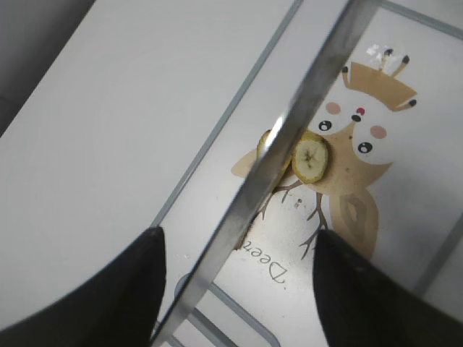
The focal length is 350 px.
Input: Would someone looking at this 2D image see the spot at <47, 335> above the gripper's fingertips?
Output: no
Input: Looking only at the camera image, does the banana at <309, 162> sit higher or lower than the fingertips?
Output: higher
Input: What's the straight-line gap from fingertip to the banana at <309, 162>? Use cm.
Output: 18.5 cm
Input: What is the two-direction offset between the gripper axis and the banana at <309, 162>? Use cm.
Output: 5.9 cm right; 3.0 cm down
